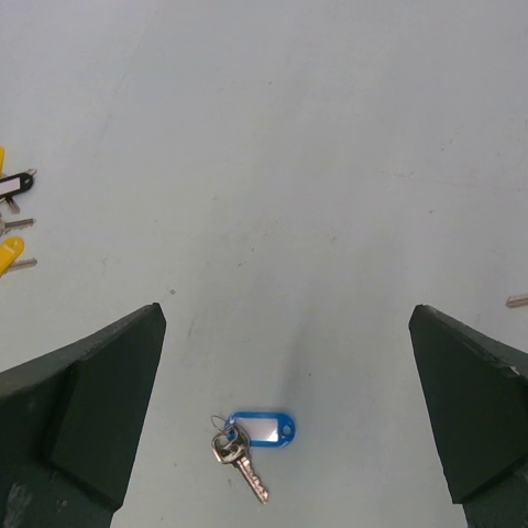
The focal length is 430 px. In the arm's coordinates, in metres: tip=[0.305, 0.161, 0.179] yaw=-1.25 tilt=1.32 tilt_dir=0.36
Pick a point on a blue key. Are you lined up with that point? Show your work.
Blue key: at (260, 430)
Spot straight below the gripper: (326, 390)
Error right in the image ≈ -0.046 m
Error up in the image ≈ -0.026 m
Image right, in the arm's axes = (cos(yaw), sin(yaw)) = (cos(-1.25), sin(-1.25)) = (0.315, -0.949)
Image up, in the arm's axes = (-sin(yaw), cos(yaw)) = (0.949, 0.315)
Move = error right × image right + error up × image up = -0.046 × (0.315, -0.949) + (-0.026) × (0.949, 0.315) = (-0.039, 0.035) m
New position = tip + move = (0.305, 0.161) + (-0.039, 0.035) = (0.266, 0.196) m
Distance to move = √((-0.039)² + 0.035²) = 0.052 m
Lined up (within 0.02 m)? 0.052 ≥ 0.02, so no
